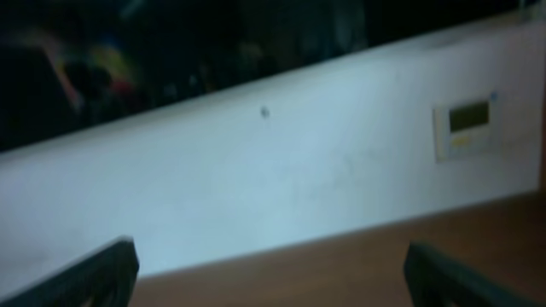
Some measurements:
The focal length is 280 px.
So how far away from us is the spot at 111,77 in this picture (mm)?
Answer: 561 mm
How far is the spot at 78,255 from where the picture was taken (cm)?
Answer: 69.2 cm
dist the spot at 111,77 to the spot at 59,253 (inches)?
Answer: 18.7 in
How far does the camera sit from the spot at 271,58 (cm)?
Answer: 54.8 cm
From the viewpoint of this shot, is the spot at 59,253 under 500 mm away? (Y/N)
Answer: N
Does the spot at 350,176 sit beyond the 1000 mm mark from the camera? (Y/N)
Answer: N
